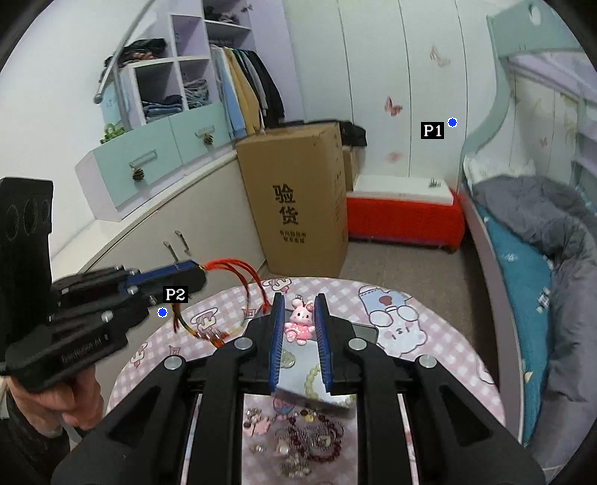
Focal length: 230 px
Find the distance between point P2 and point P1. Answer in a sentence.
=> Measured in 3D, the distance from point P2 to point P1 is 187.8 cm.
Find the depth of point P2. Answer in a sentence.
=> Judging by eye, point P2 is 75.3 cm from the camera.
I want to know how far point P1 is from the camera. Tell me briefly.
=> The depth at point P1 is 109.3 cm.
